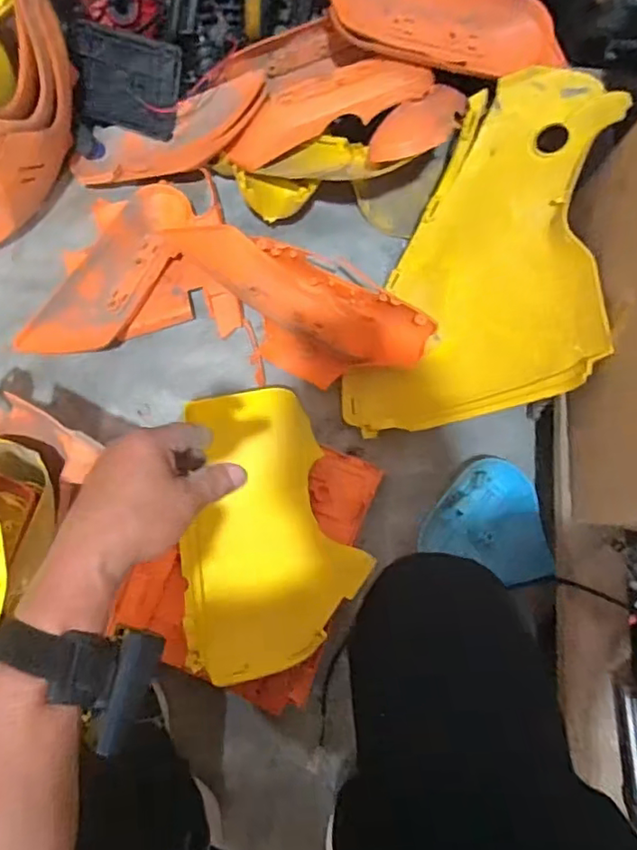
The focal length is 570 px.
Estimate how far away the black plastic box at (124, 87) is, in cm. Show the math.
Endpoints: (91, 22), (91, 128)
True size ≈ 16.1 cm
Apparent size = 128 - 22 = 106 px
Depth = focal length · true size / apparent size = 570 · 16.1 / 106 = 86.6 cm
